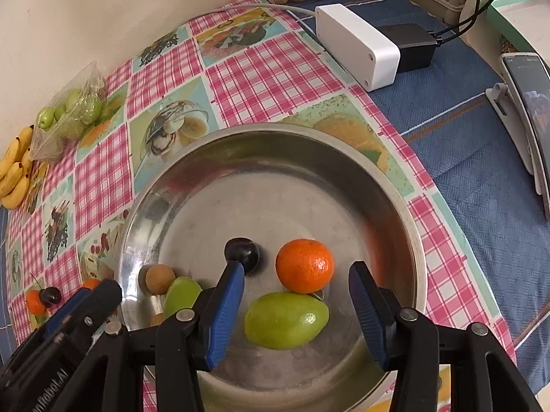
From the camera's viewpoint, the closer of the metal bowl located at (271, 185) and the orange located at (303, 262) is the orange.
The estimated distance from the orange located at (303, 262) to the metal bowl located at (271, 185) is 7.7cm.
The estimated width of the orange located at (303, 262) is 3.6cm.
